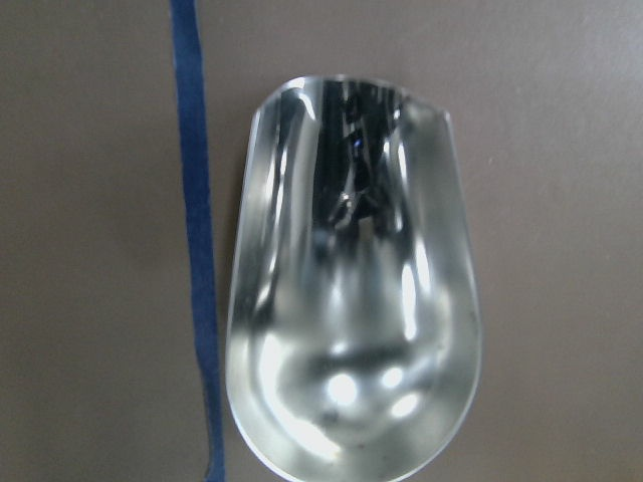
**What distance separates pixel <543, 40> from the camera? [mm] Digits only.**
194

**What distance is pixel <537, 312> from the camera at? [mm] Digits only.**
238

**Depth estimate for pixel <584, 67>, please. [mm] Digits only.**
203

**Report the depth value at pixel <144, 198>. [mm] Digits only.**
172

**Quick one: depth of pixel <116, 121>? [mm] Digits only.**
162

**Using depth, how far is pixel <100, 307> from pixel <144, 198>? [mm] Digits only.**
47

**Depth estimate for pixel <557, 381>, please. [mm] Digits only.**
256

